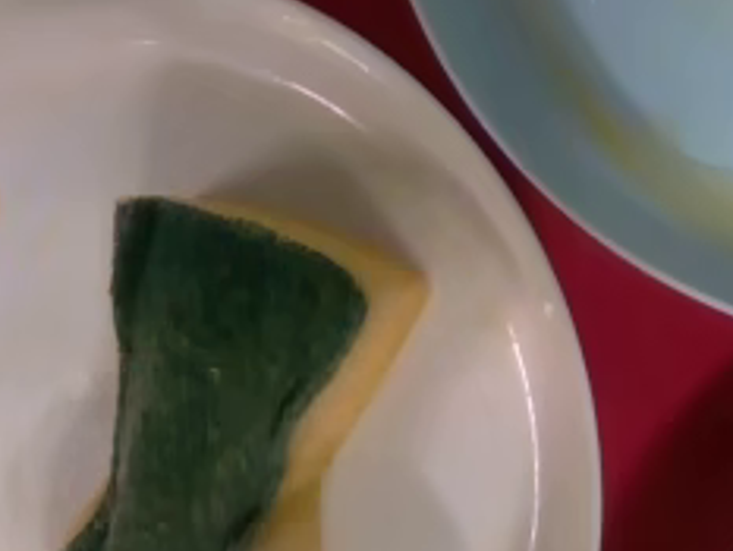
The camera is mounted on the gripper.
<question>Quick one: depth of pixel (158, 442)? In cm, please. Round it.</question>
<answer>17 centimetres</answer>
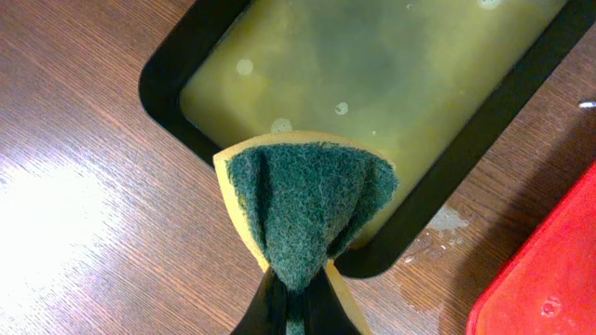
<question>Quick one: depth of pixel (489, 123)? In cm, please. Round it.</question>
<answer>19 centimetres</answer>
